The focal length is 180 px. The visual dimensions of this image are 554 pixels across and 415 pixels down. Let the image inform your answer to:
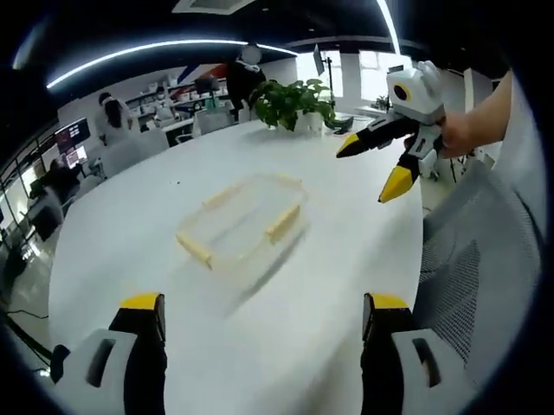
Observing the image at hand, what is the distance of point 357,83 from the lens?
372.9 centimetres

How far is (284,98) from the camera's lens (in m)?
0.67

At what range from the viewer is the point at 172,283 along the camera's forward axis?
21.6 cm

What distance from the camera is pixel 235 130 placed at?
42.19 inches

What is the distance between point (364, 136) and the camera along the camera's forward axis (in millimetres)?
247

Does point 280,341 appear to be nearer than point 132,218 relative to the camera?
Yes

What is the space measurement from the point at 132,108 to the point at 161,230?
5135mm

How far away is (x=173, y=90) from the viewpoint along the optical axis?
3648mm

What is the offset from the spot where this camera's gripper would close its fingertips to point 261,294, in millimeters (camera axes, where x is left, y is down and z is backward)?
(10, 50, -77)

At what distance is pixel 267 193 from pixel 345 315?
0.28 m

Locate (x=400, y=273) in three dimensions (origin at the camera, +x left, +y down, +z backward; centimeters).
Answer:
(-17.4, 8.8, -19.5)

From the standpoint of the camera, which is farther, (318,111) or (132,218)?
(318,111)

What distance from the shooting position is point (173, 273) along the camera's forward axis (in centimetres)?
22.9

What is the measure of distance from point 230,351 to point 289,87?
87.3 cm

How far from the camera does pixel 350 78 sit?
376.9cm

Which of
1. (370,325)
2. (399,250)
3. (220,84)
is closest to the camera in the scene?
(370,325)

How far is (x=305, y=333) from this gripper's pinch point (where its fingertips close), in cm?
9.2

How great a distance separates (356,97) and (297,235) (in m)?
5.36

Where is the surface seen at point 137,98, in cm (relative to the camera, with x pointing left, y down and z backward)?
(352.3, -287.7, -311.2)

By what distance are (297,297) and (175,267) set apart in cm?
18.2

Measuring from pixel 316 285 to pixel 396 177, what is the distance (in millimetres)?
157

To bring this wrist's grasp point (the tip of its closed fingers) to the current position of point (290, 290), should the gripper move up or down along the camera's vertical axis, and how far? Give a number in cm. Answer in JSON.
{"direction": "down", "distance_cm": 4.5}

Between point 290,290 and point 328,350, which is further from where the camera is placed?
point 290,290

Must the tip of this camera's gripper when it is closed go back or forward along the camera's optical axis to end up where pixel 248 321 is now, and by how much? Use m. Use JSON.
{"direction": "forward", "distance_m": 0.049}

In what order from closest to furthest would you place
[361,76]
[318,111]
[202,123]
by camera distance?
[318,111]
[202,123]
[361,76]

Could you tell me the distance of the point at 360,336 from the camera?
14.2cm

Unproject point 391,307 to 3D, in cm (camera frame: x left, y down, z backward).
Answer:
(-6.7, 5.5, -7.6)
